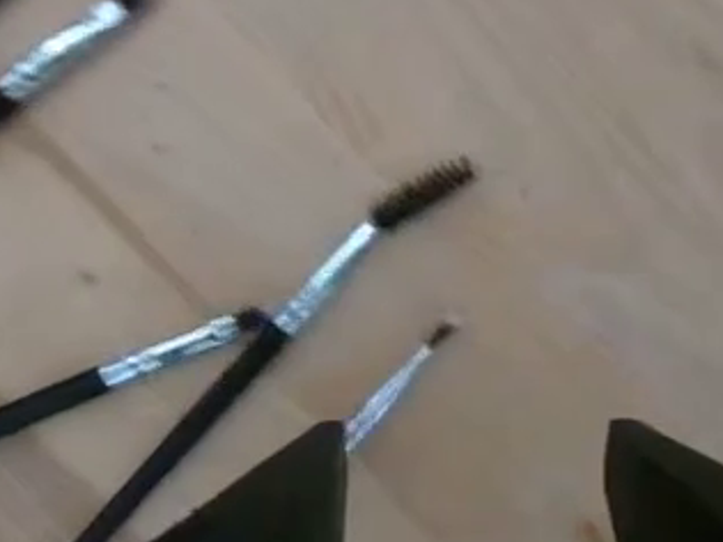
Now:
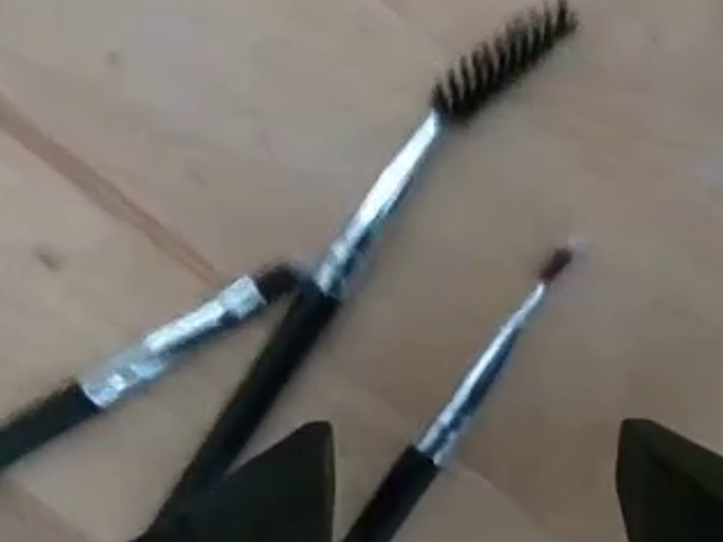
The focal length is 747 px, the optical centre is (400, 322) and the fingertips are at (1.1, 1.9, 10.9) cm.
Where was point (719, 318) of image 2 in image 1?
[547, 384]
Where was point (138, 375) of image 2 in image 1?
[141, 370]
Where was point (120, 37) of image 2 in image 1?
[163, 135]
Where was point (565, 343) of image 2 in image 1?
[440, 388]
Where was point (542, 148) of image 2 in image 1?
[442, 253]
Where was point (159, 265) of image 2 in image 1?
[164, 293]
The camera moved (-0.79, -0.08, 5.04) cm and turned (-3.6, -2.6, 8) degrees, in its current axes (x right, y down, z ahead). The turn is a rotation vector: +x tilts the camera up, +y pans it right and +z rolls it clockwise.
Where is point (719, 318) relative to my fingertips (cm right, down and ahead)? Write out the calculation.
Match in image 1: (547, 384)
Lens distortion: small
Without the rotation = (547, 384) rotated by (3.6, 2.6, -8) degrees = (586, 314)
Shift in x = 586 − 719 = -133 px
Pixels from centre = 586 − 400 = 186 px
Depth = (focal length × move right − pixels from centre × move ahead) / shift = (747 × (-0.79) − 186 × 5.04) / (-133) = (-590.13 − 937.44) / (-133) = -1527.57 / (-133) = 11.5 cm
Right of the camera = (x − centre x) × depth / focal length = (719 − 400) × 11.5 / 747 = 4.9 cm
Down from the camera = (y − centre y) × depth / focal length = (318 − 322) × 11.5 / 747 = -0.1 cm
Offset = (right, down, depth) − fingertips = (4.9, -0.1, 11.5) − (1.1, 1.9, 10.9) = (3.8, -2.0, 0.6) cm
Is that point where the fingertips would close? maybe
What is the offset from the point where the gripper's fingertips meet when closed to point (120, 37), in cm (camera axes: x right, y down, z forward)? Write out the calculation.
Match in image 1: (163, 135)
Lens distortion: small
Without the rotation = (163, 135) rotated by (3.6, 2.6, -8) degrees = (169, 120)
Shift in y = 120 − 37 = 83 px
Pixels from centre = 120 − 322 = -202 px
Depth = (focal length × move down − pixels from centre × move ahead) / shift = (747 × (-0.08) − (-202) × 5.04) / 83 = (-59.76 − (-1018.08)) / 83 = 958.32 / 83 = 11.5 cm
Right of the camera = (x − centre x) × depth / focal length = (120 − 400) × 11.5 / 747 = -4.3 cm
Down from the camera = (y − centre y) × depth / focal length = (37 − 322) × 11.5 / 747 = -4.4 cm
Offset = (right, down, depth) − fingertips = (-4.3, -4.4, 11.5) − (1.1, 1.9, 10.9) = (-5.4, -6.3, 0.6) cm
Is that point where the fingertips would close? no
